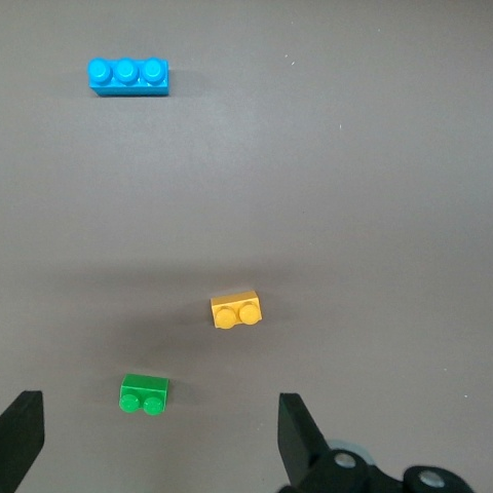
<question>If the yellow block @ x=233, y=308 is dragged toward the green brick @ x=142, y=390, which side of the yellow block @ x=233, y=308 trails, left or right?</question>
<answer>Right.</answer>
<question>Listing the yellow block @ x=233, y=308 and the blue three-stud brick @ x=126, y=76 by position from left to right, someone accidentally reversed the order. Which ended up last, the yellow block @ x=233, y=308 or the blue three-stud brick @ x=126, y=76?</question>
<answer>The blue three-stud brick.</answer>
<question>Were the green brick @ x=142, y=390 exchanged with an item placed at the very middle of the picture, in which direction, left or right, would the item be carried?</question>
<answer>Left.</answer>
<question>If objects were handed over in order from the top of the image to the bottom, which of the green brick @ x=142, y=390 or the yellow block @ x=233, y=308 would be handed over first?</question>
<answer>The yellow block.</answer>
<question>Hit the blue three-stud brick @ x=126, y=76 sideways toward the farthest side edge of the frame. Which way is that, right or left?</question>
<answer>Right.</answer>
